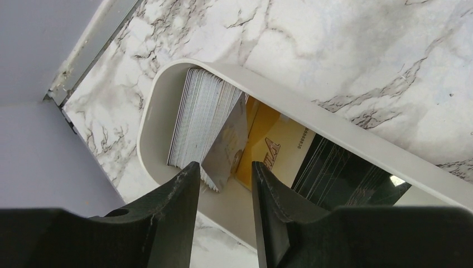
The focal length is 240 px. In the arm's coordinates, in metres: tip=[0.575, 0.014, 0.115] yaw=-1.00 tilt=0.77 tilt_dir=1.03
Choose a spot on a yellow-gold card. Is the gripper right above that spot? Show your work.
Yellow-gold card: at (273, 151)
Spot straight below the gripper: (260, 144)
Offset right in the image ~ 0.012 m
Offset up in the image ~ -0.004 m
Image right, in the arm's axes = (cos(yaw), sin(yaw)) = (cos(-1.00), sin(-1.00)) = (0.540, -0.841)
Image up, in the arm's axes = (-sin(yaw), cos(yaw)) = (0.841, 0.540)
Move = offset right * image right + offset up * image up = 0.012 * (0.540, -0.841) + (-0.004) * (0.841, 0.540) = (0.003, -0.012) m
Target = tip + move = (0.575, 0.014) + (0.003, -0.012) = (0.578, 0.002) m
Distance to move = sqrt(0.003**2 + (-0.012)**2) = 0.012 m
Lined up (within 0.02 m)? 0.012 < 0.02, so yes
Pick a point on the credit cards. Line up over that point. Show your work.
Credit cards: at (198, 111)
Spot straight below the gripper: (260, 144)
Offset right in the image ~ -0.039 m
Offset up in the image ~ 0.030 m
Image right, in the arm's axes = (cos(yaw), sin(yaw)) = (cos(-1.00), sin(-1.00)) = (0.540, -0.841)
Image up, in the arm's axes = (-sin(yaw), cos(yaw)) = (0.841, 0.540)
Move = offset right * image right + offset up * image up = -0.039 * (0.540, -0.841) + 0.030 * (0.841, 0.540) = (0.004, 0.049) m
Target = tip + move = (0.575, 0.014) + (0.004, 0.049) = (0.579, 0.063) m
Distance to move = sqrt(0.004**2 + 0.049**2) = 0.049 m
Lined up to begin with (within 0.02 m)? 0.049 >= 0.02, so no
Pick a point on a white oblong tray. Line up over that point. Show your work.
White oblong tray: at (334, 131)
Spot straight below the gripper: (260, 144)
Offset right in the image ~ 0.060 m
Offset up in the image ~ 0.023 m
Image right, in the arm's axes = (cos(yaw), sin(yaw)) = (cos(-1.00), sin(-1.00)) = (0.540, -0.841)
Image up, in the arm's axes = (-sin(yaw), cos(yaw)) = (0.841, 0.540)
Move = offset right * image right + offset up * image up = 0.060 * (0.540, -0.841) + 0.023 * (0.841, 0.540) = (0.052, -0.038) m
Target = tip + move = (0.575, 0.014) + (0.052, -0.038) = (0.627, -0.024) m
Distance to move = sqrt(0.052**2 + (-0.038)**2) = 0.064 m
Lined up to begin with (within 0.02 m)? 0.064 >= 0.02, so no
